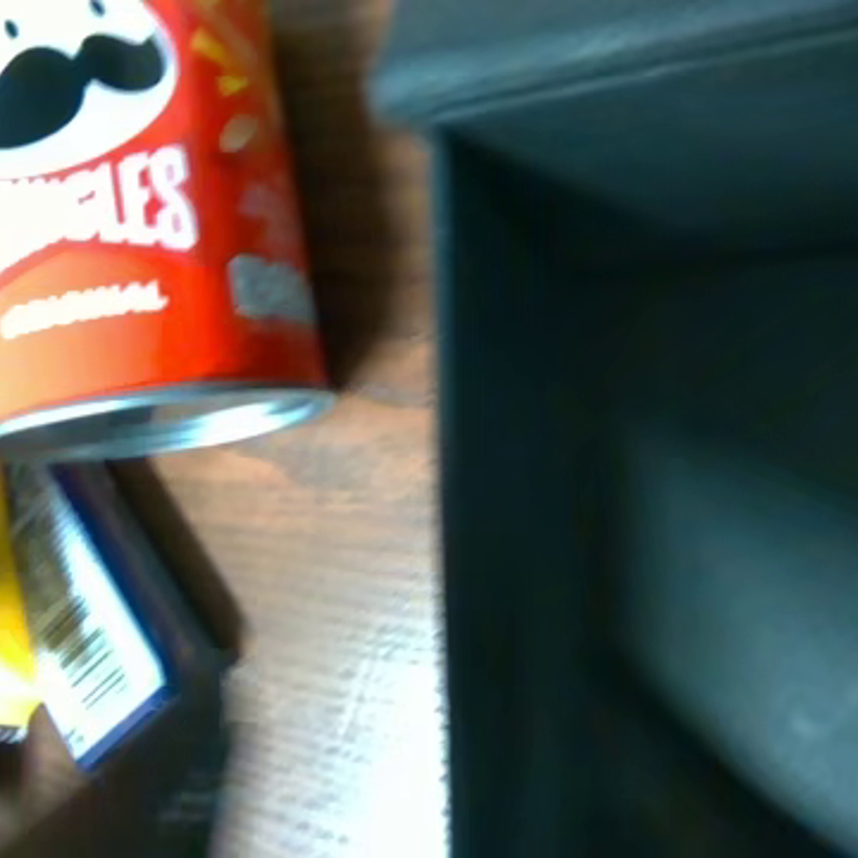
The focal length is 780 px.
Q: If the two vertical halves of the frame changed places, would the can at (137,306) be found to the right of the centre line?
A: yes
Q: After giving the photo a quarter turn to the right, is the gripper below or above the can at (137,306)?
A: below
